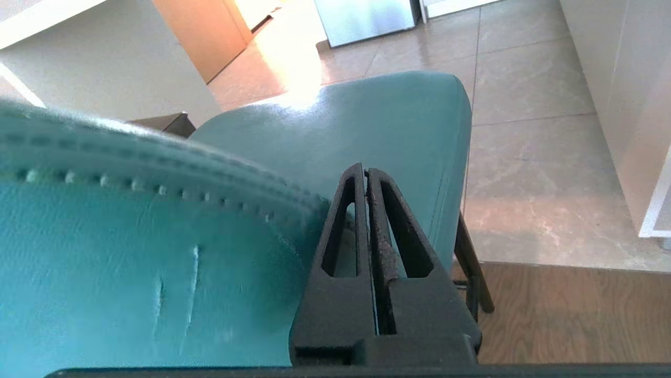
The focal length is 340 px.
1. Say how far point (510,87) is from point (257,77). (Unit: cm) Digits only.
181
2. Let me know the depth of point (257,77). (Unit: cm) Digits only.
252
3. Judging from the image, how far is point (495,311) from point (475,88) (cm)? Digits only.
100
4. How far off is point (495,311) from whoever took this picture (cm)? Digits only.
76
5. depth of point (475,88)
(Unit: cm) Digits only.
142
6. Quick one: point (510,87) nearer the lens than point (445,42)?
yes
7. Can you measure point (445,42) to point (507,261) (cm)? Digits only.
144
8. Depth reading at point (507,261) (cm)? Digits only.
83
